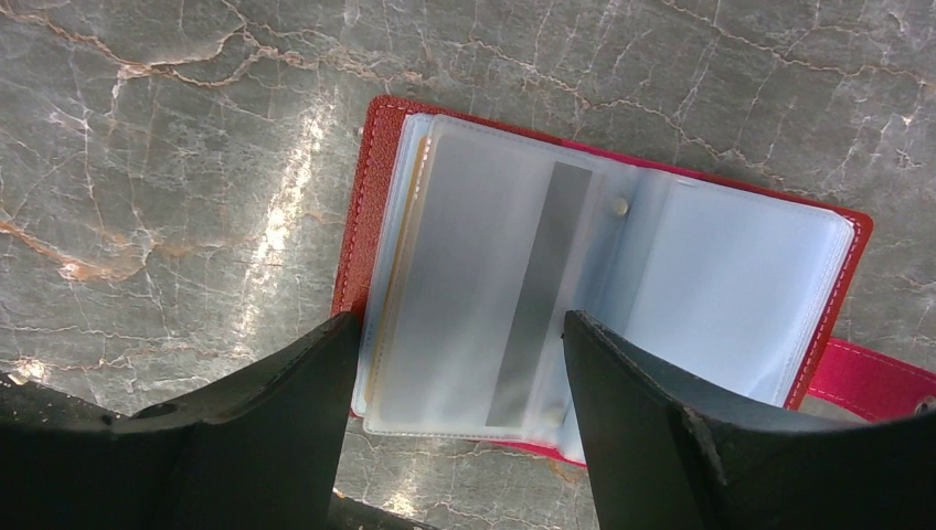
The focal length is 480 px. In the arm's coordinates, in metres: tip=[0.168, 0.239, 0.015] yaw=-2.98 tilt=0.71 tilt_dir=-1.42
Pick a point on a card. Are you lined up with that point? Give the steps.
Card: pixel (486, 276)
Spot straight below the gripper: (462, 321)
Offset right in the image ≈ 0.007 m
Offset up in the image ≈ 0.016 m
Image right, in the arm's axes = (cos(yaw), sin(yaw)) = (cos(-2.98), sin(-2.98)) = (-0.987, -0.161)
Image up, in the arm's axes = (-sin(yaw), cos(yaw)) = (0.161, -0.987)
Move = offset right · image right + offset up · image up = 0.007 · (-0.987, -0.161) + 0.016 · (0.161, -0.987) = (-0.004, -0.017) m
Goal = tip + move = (0.168, 0.239) + (-0.004, -0.017) = (0.164, 0.222) m
Length of the move = √((-0.004)² + (-0.017)²) = 0.017 m
Lined up (within 0.02 m)? 0.017 < 0.02, so yes
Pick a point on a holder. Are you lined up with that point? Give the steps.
Holder: pixel (705, 276)
Spot straight below the gripper: (462, 321)
Offset right in the image ≈ 0.070 m
Offset up in the image ≈ 0.016 m
Image right, in the arm's axes = (cos(yaw), sin(yaw)) = (cos(-2.98), sin(-2.98)) = (-0.987, -0.161)
Image up, in the arm's axes = (-sin(yaw), cos(yaw)) = (0.161, -0.987)
Move = offset right · image right + offset up · image up = 0.070 · (-0.987, -0.161) + 0.016 · (0.161, -0.987) = (-0.067, -0.027) m
Goal = tip + move = (0.168, 0.239) + (-0.067, -0.027) = (0.101, 0.212) m
Length of the move = √((-0.067)² + (-0.027)²) = 0.072 m
Lined up (within 0.02 m)? 0.072 ≥ 0.02, so no
